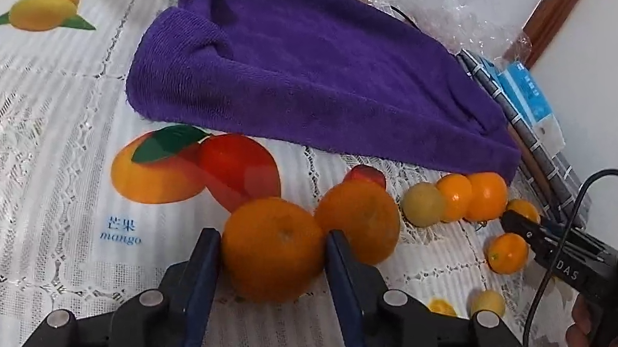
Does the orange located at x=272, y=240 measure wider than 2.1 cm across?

yes

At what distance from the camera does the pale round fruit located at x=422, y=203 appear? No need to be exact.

17 cm

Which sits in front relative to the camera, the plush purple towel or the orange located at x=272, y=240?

the orange

